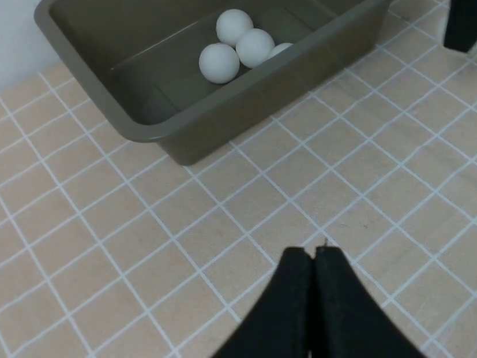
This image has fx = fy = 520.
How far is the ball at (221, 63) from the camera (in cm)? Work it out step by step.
Real size ≈ 3.9 cm
Endpoints: (199, 63), (239, 63)
Apparent size = 239 - 199 = 40 px
Distance from the camera = focal length · real size / apparent size = 520 · 3.9 / 40 = 50.7 cm
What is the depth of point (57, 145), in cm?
50.6
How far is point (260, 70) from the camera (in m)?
0.41
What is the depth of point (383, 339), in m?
0.08
